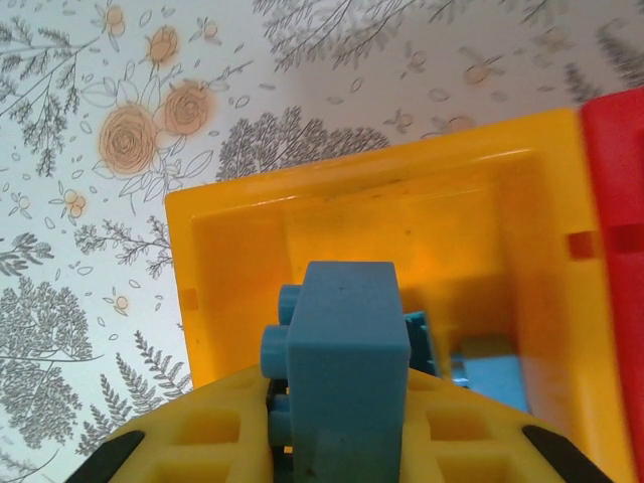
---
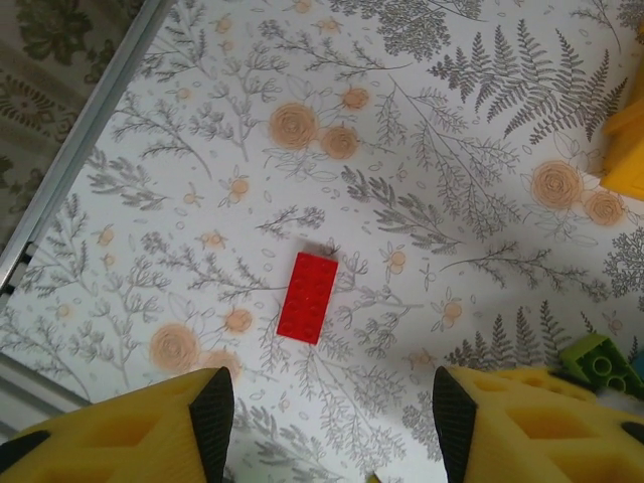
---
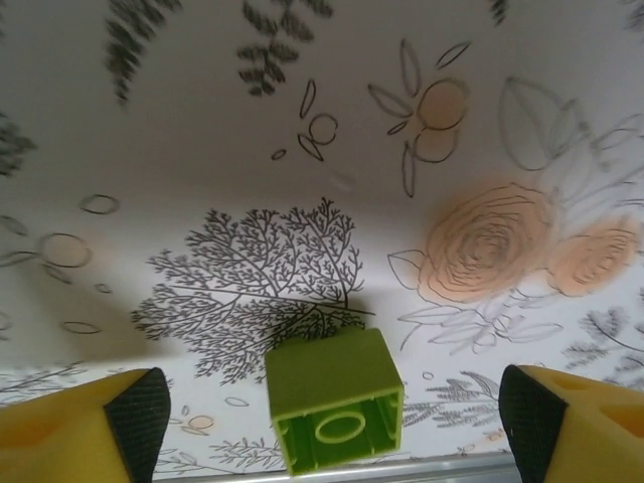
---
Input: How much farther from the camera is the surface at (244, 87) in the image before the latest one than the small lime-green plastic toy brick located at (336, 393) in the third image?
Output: 23.4 centimetres
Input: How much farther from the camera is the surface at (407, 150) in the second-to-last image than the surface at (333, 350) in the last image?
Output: 21.6 centimetres
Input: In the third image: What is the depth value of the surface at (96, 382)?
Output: 8.2 centimetres
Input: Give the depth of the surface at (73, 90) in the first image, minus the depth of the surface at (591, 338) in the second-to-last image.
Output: -5.6 centimetres
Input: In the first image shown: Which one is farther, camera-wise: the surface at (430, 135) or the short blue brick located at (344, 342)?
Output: the surface at (430, 135)
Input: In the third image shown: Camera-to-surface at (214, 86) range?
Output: 6.7 centimetres
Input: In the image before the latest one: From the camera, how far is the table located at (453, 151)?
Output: 31.4 centimetres
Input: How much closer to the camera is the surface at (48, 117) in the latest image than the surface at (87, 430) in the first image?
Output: 17.1 centimetres
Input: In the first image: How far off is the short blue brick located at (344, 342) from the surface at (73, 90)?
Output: 25.2 centimetres
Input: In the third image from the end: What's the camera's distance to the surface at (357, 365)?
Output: 6.1 centimetres
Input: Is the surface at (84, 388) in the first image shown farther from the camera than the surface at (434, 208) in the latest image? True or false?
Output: true
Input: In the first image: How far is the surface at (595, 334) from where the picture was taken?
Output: 9.5 centimetres
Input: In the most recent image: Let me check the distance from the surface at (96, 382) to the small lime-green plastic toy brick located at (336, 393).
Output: 5.2 centimetres
